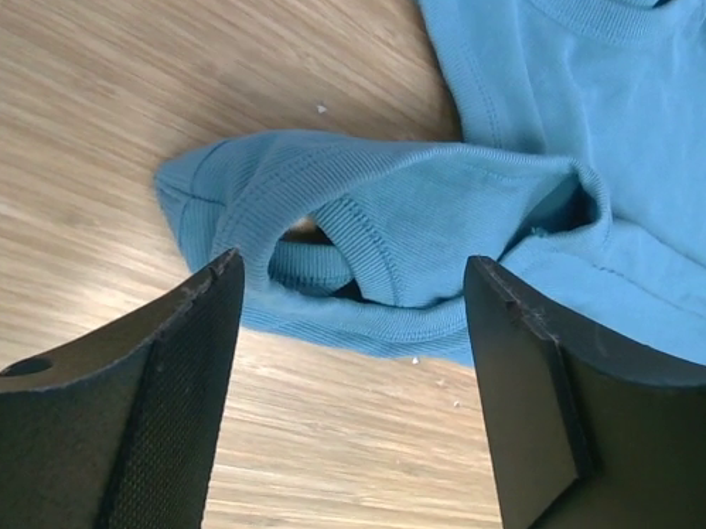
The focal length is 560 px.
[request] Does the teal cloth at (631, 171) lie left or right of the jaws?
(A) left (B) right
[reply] (B) right
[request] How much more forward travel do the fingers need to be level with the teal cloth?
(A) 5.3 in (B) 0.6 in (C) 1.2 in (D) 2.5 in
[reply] (A) 5.3 in
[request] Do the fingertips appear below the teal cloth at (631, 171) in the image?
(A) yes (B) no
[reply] (A) yes
